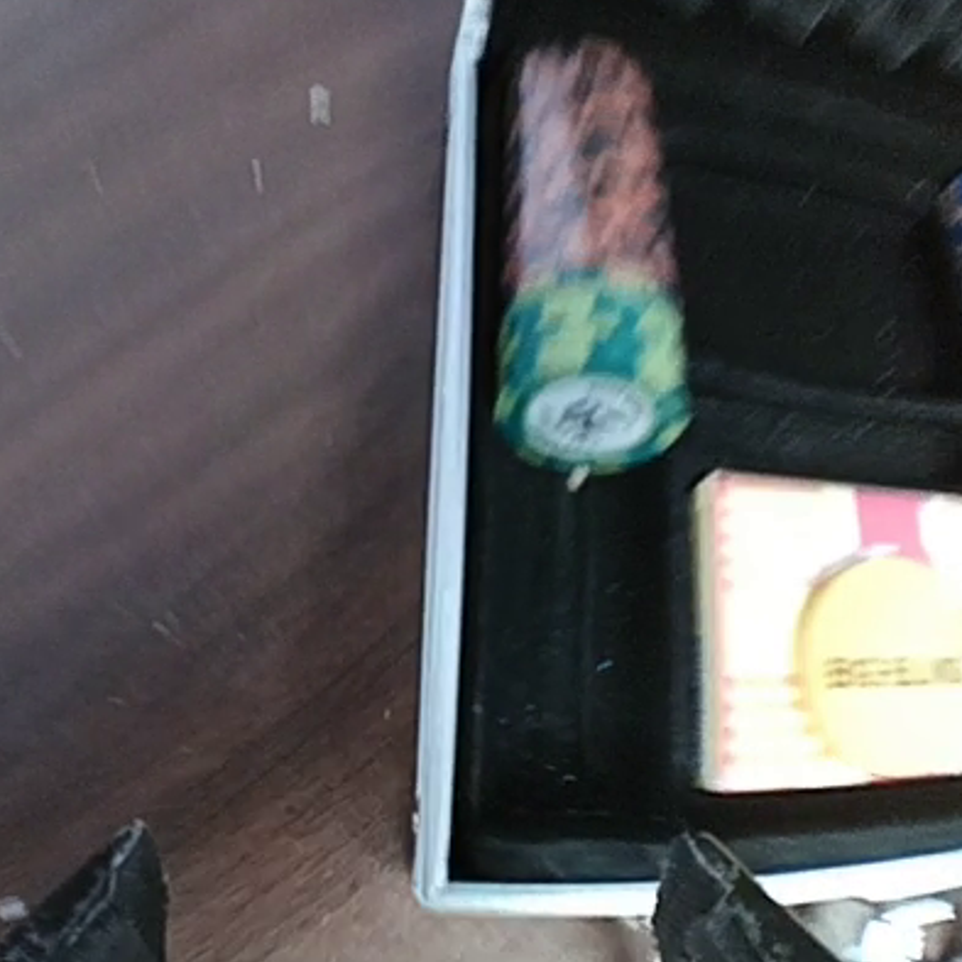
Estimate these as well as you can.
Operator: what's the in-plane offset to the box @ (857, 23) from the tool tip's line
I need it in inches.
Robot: Right: 4.9 in, up: 4.8 in
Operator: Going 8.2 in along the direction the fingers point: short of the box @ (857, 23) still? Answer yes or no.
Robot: No
